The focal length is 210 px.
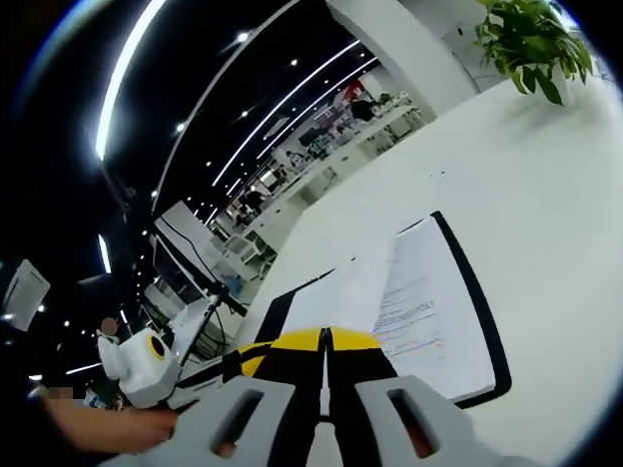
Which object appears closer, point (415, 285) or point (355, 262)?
point (415, 285)

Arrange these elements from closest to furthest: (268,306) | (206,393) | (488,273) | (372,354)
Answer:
(372,354) → (206,393) → (488,273) → (268,306)

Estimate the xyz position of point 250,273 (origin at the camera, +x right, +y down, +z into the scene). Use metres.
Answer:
(-1.054, 0.687, 3.460)

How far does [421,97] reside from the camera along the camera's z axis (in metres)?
1.94

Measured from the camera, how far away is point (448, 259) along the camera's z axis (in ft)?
0.78

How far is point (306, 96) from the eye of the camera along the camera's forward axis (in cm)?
539.6

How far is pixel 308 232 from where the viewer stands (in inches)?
33.63

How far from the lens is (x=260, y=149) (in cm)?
591.5

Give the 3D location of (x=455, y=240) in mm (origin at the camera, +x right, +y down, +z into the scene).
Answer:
(209, 10, 255)

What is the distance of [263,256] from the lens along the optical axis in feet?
11.06

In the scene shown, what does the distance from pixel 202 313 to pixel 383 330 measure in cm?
50.1

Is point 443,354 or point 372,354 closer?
point 372,354

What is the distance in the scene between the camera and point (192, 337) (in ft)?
1.48

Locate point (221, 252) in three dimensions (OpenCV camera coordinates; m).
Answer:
(-1.634, 0.345, 3.555)

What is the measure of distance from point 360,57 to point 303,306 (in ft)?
22.94

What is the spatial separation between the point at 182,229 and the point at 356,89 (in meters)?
6.16

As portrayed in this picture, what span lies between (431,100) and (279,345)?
2.85m

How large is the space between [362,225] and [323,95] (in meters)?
6.33

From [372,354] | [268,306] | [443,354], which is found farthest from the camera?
[268,306]

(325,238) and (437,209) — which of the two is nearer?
(437,209)

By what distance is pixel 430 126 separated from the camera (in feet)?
2.49

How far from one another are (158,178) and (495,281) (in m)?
4.29

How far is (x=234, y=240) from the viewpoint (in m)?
3.26
